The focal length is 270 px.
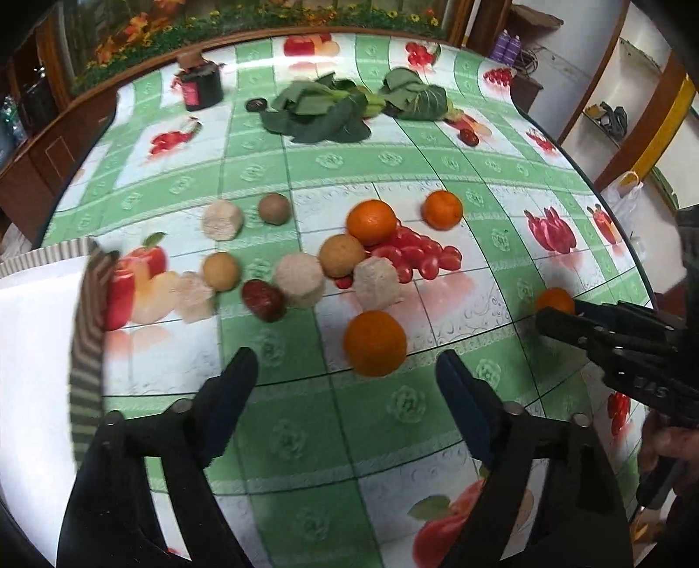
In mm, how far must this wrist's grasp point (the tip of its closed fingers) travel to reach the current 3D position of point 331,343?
22

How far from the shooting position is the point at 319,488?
111 millimetres

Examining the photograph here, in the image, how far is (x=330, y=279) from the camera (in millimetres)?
169

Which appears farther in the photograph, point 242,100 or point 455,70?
point 455,70

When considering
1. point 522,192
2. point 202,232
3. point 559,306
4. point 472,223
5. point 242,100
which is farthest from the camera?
point 242,100

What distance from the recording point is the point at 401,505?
10.8 cm

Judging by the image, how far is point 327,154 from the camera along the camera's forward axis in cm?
22.8

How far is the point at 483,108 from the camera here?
365 millimetres

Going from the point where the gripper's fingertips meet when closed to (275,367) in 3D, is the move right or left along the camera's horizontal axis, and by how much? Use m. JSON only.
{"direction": "left", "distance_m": 0.039}

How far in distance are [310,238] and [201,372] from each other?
0.112m

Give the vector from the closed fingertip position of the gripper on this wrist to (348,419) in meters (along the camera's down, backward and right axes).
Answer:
(0.037, -0.001, 0.001)

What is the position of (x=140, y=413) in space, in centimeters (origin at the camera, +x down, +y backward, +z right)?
(7.7, -11.4, -12.5)

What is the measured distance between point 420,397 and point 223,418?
4.28 inches

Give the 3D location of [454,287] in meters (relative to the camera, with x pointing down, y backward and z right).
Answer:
(0.001, -0.177, 0.075)

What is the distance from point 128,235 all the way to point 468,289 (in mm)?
272

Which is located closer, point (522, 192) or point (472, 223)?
point (472, 223)

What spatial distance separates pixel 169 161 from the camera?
21.2 cm

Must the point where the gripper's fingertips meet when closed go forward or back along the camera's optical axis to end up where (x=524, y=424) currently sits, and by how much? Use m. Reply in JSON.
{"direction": "back", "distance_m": 0.071}

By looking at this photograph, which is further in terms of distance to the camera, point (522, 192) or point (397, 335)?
point (522, 192)

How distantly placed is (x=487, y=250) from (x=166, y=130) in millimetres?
385

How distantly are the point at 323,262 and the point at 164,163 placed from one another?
21.6cm

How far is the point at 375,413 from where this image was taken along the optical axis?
0.135 metres

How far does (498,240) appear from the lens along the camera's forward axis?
20.4 cm

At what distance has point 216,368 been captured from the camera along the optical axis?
0.136 metres

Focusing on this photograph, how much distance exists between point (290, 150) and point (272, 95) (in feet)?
0.504

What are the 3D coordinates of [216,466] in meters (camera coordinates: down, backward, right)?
(0.099, -0.109, -0.071)

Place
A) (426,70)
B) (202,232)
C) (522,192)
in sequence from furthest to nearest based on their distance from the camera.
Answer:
(426,70)
(522,192)
(202,232)
